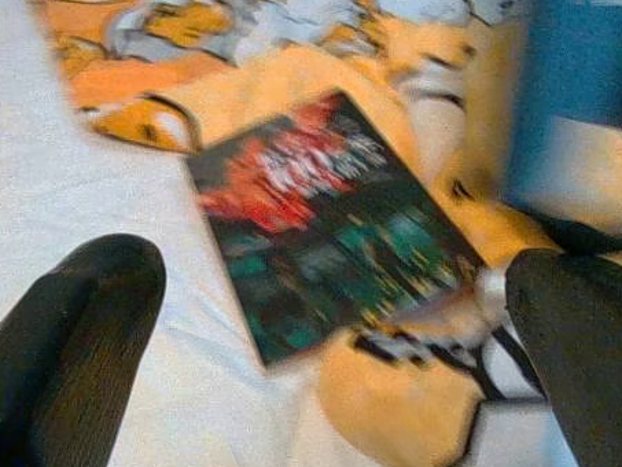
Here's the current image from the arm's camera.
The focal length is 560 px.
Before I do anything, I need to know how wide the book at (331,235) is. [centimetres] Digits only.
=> 13.7
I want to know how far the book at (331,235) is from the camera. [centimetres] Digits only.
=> 35.6
